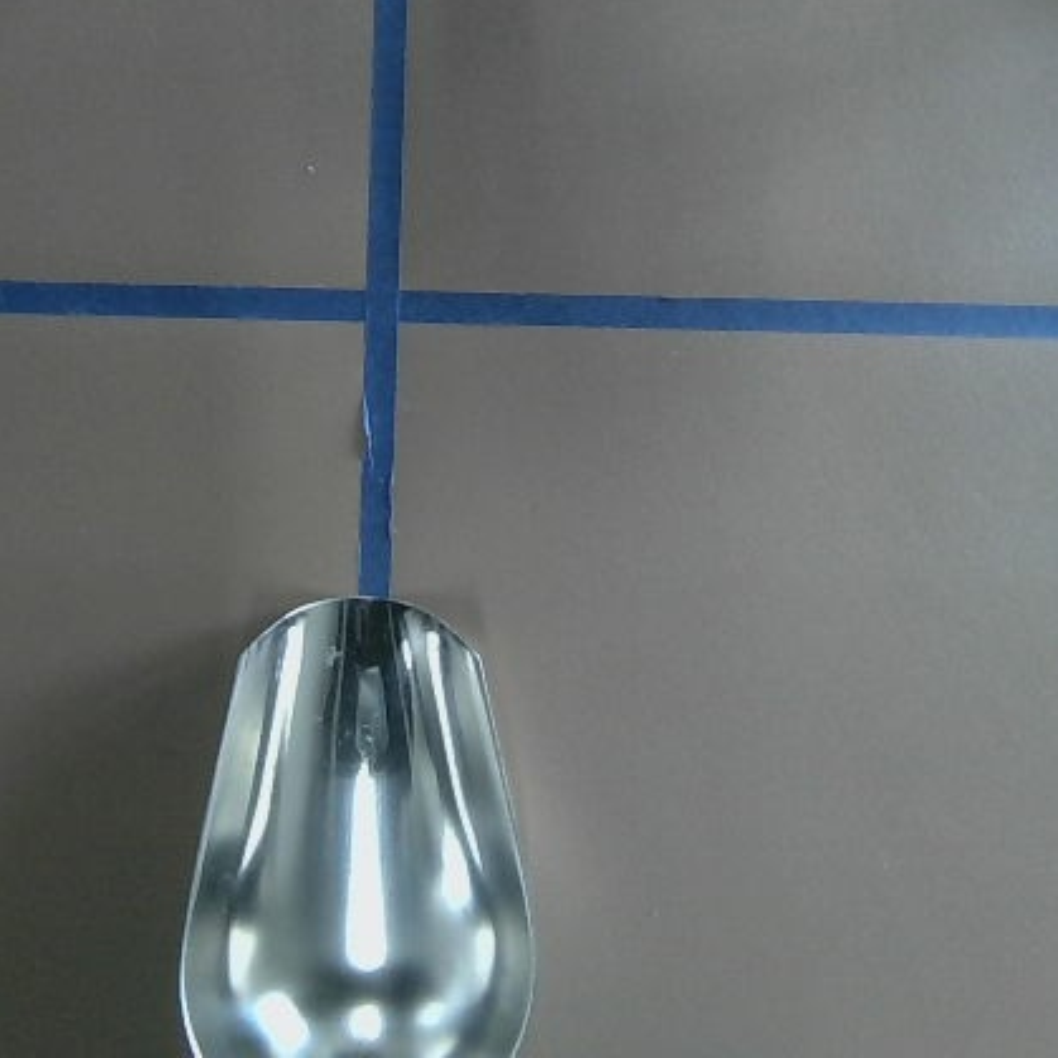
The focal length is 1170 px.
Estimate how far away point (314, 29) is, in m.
0.357
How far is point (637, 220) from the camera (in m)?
0.359
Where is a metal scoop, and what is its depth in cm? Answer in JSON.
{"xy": [357, 917], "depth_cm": 33.5}
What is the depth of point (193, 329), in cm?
35.7
